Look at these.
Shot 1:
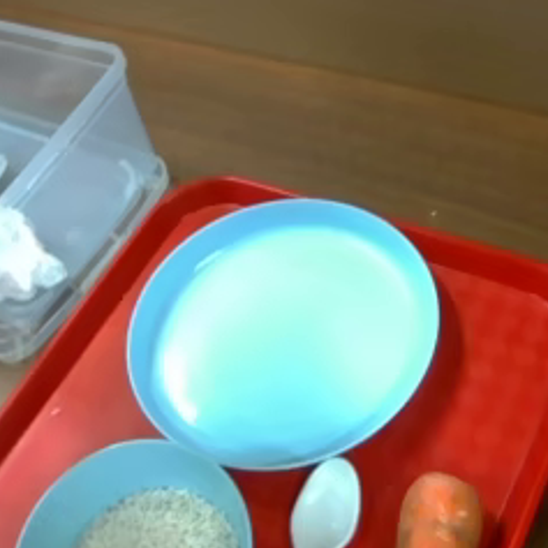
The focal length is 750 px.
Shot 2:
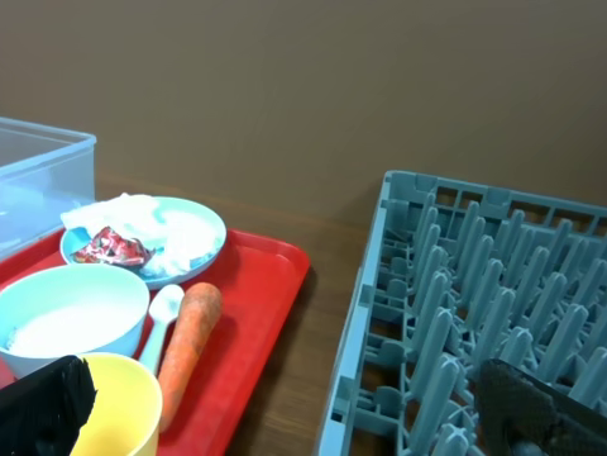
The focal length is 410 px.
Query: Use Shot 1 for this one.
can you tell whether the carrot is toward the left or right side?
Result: right
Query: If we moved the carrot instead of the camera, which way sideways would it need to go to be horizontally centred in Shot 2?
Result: right
